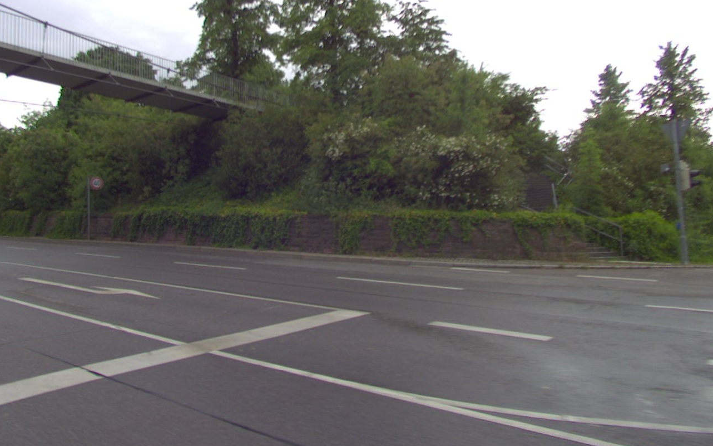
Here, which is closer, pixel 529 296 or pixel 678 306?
pixel 678 306

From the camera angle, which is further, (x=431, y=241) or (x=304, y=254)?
(x=304, y=254)

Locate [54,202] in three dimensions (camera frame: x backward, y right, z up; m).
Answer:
(-29.45, -16.96, 1.07)

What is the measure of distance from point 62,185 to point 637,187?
93.7 feet

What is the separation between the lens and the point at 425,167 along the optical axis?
17.1 m

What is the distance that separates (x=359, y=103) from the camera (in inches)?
984

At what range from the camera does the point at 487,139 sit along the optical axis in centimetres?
1806

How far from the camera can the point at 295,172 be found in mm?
22398

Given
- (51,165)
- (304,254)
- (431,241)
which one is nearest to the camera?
(431,241)

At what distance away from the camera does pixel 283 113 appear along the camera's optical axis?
84.0 ft

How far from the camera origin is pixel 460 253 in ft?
54.7

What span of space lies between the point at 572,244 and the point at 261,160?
1147 centimetres

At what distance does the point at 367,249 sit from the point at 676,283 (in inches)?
315

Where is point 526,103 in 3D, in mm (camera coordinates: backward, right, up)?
(-27020, 7907, 5458)

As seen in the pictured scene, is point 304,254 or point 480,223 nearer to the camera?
point 480,223

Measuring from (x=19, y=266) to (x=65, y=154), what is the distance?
55.3 feet

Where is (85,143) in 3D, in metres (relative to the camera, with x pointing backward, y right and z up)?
(-31.28, -16.09, 4.54)

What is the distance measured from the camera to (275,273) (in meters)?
14.2

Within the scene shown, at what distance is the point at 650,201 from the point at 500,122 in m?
6.65

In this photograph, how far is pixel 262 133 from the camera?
74.1ft

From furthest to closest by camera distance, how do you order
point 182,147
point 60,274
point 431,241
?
1. point 182,147
2. point 431,241
3. point 60,274

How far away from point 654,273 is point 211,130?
21312mm

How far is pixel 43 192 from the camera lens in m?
29.5
